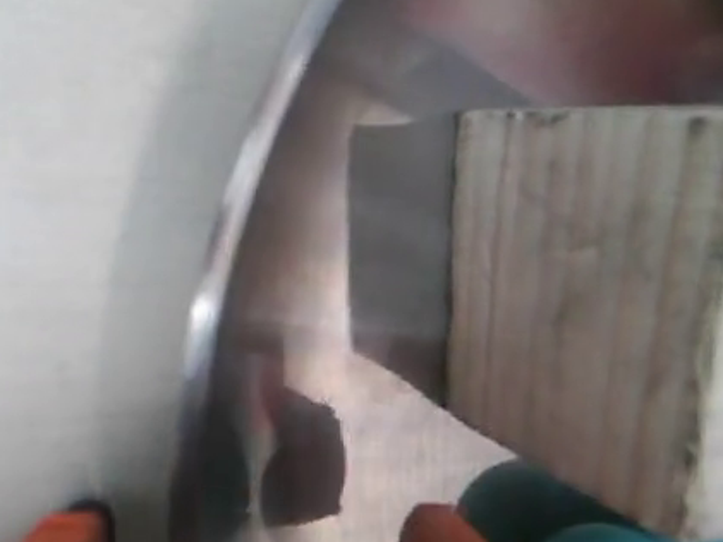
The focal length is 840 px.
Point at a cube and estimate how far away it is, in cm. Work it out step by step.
Location: (583, 309)
Endpoints: (625, 108), (625, 513)
Apparent span = 513 − 108 = 405 px
Physical span ≈ 4.8 cm
Distance = focal length × physical span ÷ apparent span = 840 × 4.8 ÷ 405 = 10.0 cm
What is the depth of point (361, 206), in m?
0.120
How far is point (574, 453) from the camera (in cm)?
11.0
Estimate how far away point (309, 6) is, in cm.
11.1
